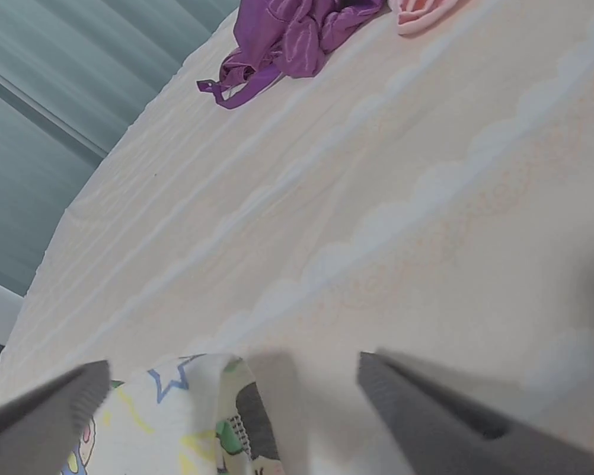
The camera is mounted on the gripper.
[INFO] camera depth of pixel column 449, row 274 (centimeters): 10.3
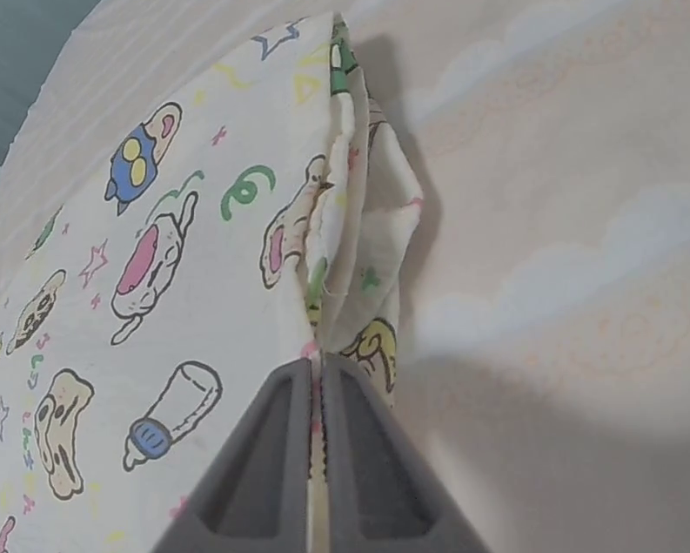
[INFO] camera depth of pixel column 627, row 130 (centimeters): 10.0
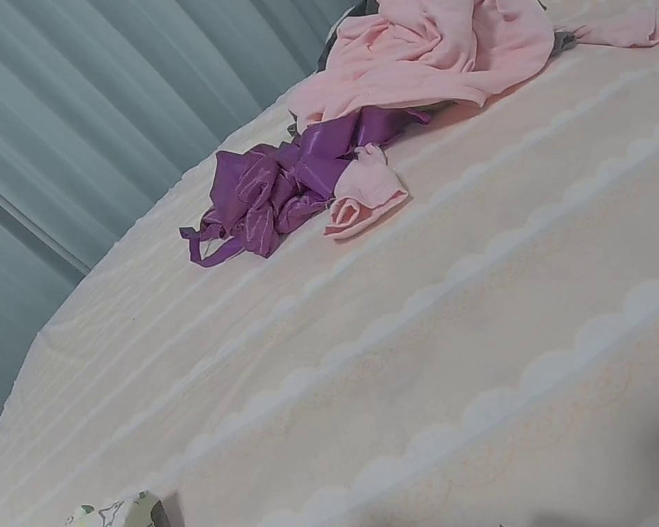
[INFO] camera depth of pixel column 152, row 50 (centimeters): 117.3
